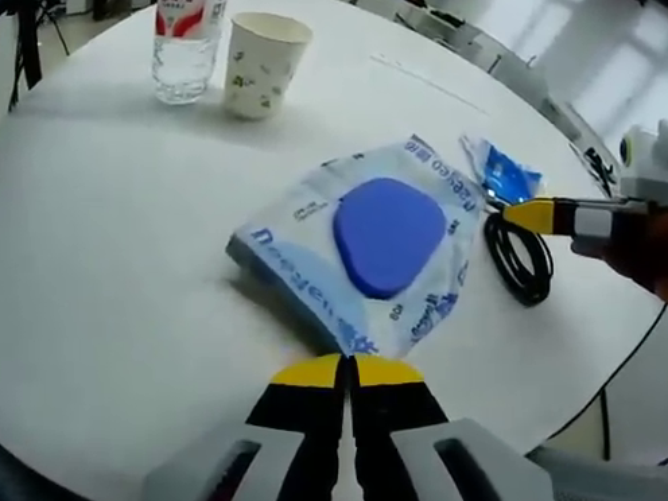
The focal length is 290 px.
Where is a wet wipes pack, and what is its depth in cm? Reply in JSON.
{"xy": [362, 248], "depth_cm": 17.9}
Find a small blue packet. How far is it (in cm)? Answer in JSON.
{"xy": [513, 183], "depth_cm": 35.8}
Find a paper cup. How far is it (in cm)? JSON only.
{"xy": [267, 42], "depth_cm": 15.9}
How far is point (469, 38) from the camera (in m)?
2.382
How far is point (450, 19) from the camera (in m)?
2.577
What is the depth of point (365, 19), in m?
0.660
